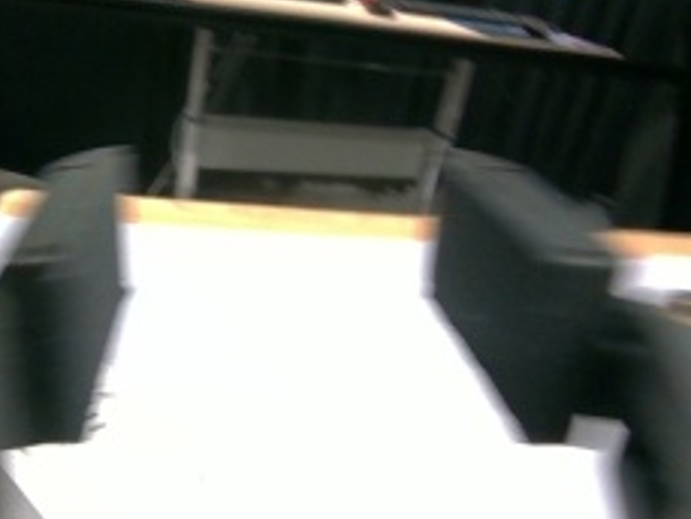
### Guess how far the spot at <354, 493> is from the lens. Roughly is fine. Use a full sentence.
From where the picture was taken, the spot at <354, 493> is about 0.3 m away.

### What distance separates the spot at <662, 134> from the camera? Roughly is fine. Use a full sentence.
The spot at <662, 134> sits 1.8 m from the camera.

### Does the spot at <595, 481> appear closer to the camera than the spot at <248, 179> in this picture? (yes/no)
yes

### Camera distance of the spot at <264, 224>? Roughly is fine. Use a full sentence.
The camera sees the spot at <264, 224> at a depth of 0.6 m.

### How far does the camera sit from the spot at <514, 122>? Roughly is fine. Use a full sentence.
The z-distance from the camera to the spot at <514, 122> is 2.8 m.

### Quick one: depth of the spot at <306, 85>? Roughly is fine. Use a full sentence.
Along the camera's viewing axis, the spot at <306, 85> is 2.3 m out.

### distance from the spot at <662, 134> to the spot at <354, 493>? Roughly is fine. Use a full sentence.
The distance from the spot at <662, 134> to the spot at <354, 493> is 1.8 m.

